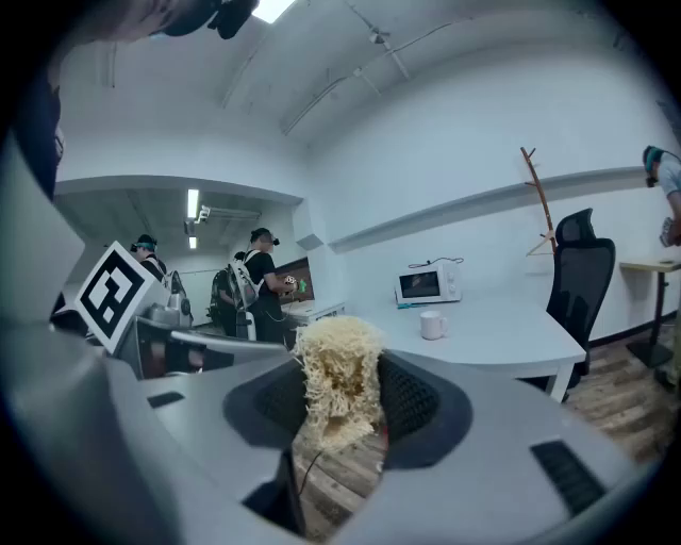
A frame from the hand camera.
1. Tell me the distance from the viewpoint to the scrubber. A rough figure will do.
~9 cm
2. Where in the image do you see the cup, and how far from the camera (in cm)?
(430, 325), 54 cm
